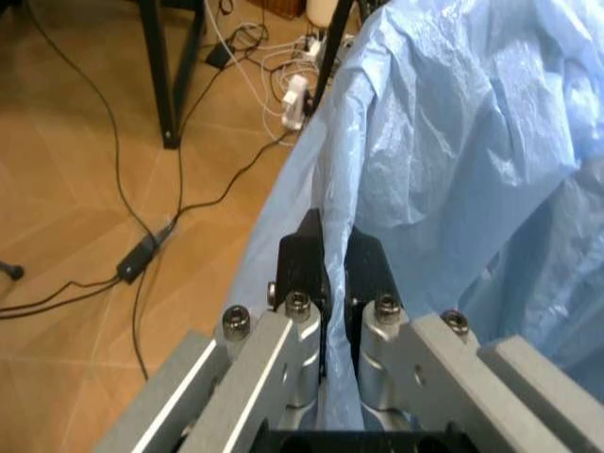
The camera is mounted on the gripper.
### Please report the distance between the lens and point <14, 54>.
Its depth is about 1339 millimetres.

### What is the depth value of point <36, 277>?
I'd say 886 millimetres.

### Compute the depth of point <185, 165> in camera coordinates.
Close to 1177 millimetres.

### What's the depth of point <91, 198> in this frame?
1041 millimetres from the camera.

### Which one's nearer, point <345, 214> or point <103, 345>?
It's point <345, 214>.

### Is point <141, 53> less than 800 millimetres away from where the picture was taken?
No.

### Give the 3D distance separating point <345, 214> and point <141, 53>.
Close to 1704 millimetres.

